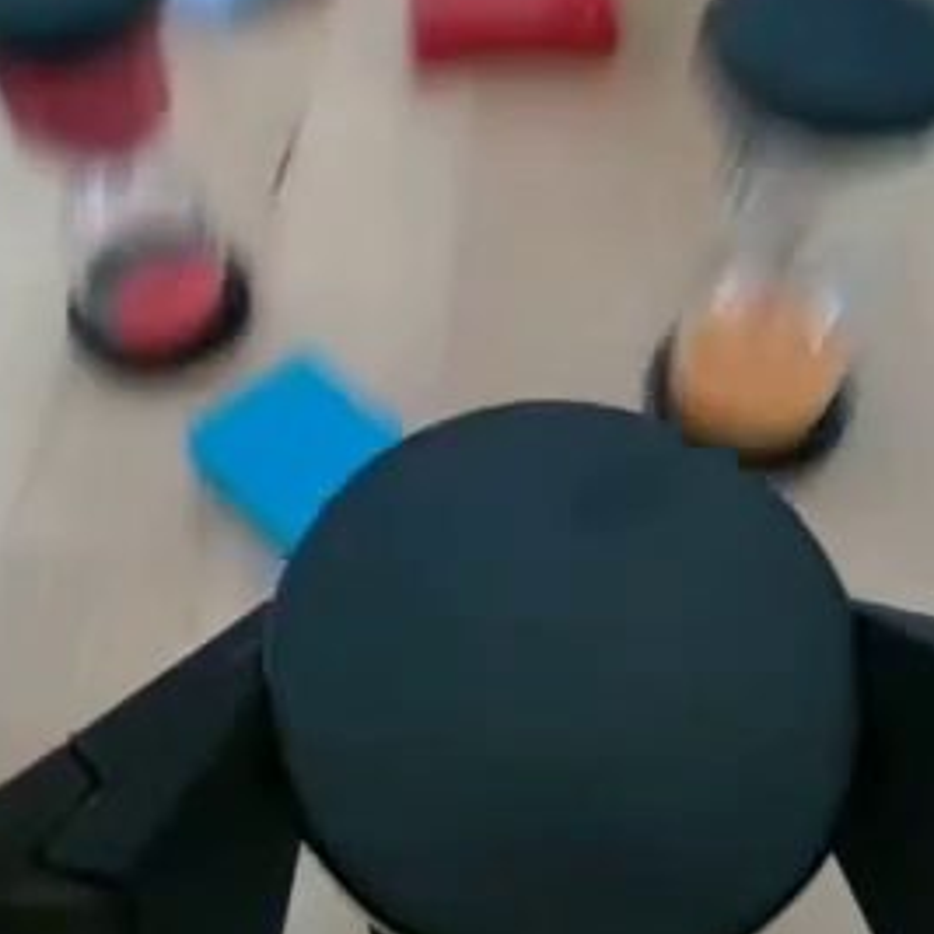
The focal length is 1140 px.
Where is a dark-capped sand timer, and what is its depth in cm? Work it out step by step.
Position in the image: (561, 690)
Endpoints: (317, 854), (813, 539)
Span in pixels = sqrt((813 - 317)^2 + (854 - 539)^2) = 588 px
Real span: about 4.6 cm
Distance = focal length * real span / span in pixels = 1140 * 4.6 / 588 = 8.9 cm
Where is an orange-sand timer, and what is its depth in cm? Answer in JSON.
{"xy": [774, 358], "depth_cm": 23.9}
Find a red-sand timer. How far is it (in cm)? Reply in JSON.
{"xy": [162, 274], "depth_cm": 27.9}
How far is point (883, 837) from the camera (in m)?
0.086
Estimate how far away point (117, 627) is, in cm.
23.9
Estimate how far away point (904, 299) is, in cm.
27.9
